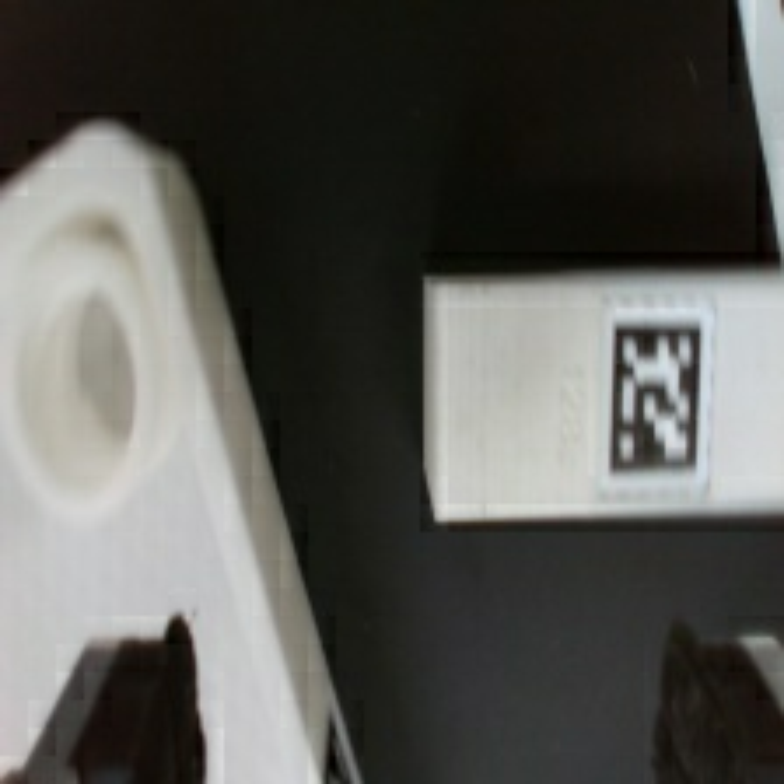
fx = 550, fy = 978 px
Edge to edge, how wide is the black-and-white square tag seen at column 659, row 355 in cm? Number only.
Answer: 2.3
Depth to the black-and-white square tag seen at column 659, row 355, please. [cm] Number only.
Answer: 12.3
